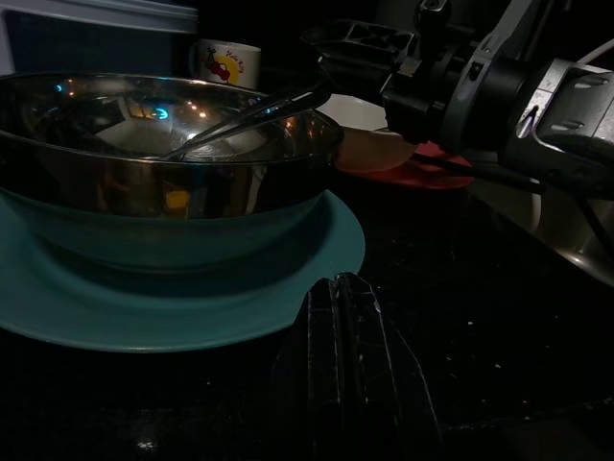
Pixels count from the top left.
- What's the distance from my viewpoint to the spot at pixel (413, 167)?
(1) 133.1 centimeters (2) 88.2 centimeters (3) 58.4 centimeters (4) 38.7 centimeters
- (4) 38.7 centimeters
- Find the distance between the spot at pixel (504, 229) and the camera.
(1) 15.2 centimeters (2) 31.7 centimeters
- (2) 31.7 centimeters
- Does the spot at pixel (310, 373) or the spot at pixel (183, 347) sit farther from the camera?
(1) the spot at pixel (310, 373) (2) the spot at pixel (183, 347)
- (2) the spot at pixel (183, 347)
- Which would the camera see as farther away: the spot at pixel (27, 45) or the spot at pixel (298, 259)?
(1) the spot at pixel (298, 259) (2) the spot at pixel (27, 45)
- (2) the spot at pixel (27, 45)
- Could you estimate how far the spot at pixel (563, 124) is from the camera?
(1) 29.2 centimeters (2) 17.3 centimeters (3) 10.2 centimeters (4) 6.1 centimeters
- (2) 17.3 centimeters
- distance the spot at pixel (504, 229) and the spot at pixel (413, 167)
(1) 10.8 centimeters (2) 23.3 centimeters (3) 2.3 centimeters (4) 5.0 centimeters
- (1) 10.8 centimeters
